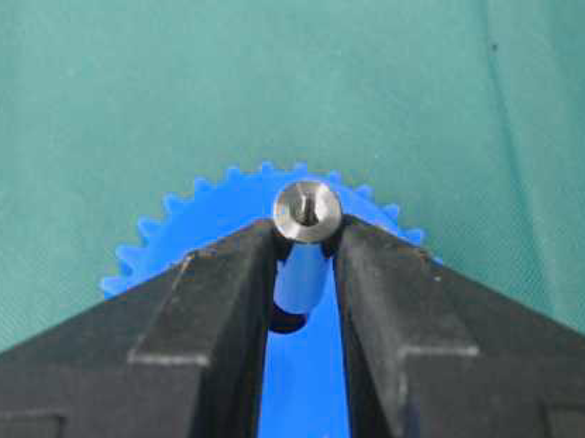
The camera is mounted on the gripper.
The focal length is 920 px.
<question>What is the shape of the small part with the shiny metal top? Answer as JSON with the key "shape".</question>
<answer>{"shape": "cylinder"}</answer>
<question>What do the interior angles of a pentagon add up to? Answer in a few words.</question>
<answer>540 degrees in total</answer>
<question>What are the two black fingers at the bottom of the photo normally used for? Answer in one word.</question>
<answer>Gripping</answer>
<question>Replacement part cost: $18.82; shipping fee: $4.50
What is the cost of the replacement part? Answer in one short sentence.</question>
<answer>The replacement part costs $18.82.</answer>
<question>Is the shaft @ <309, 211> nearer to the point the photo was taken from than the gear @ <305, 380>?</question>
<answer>yes</answer>
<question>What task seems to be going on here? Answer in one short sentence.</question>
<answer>A small metal-topped part seems to be being fitted to or removed from a blue toothed wheel.</answer>
